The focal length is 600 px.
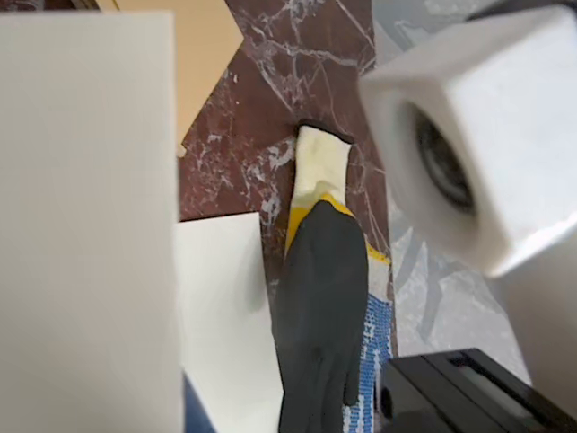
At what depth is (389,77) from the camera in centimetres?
9.4

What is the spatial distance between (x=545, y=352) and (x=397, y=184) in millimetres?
45

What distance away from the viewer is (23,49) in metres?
0.077

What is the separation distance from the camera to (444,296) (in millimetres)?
720

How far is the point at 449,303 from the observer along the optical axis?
0.718m

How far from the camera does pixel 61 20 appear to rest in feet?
0.251

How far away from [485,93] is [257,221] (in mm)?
367

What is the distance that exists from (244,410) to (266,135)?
0.190 m

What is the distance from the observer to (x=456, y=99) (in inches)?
3.12

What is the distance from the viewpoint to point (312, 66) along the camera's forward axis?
0.524 meters

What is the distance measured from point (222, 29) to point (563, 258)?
35.4 centimetres

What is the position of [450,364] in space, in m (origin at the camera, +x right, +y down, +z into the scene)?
(0.039, 0.034, 0.150)

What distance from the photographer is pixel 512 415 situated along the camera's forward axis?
0.127m

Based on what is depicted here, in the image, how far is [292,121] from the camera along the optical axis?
0.493m

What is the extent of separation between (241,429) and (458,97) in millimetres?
370

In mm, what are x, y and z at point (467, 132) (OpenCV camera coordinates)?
(23, -10, 80)

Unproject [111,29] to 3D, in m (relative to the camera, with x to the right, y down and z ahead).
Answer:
(-0.023, -0.022, 0.077)
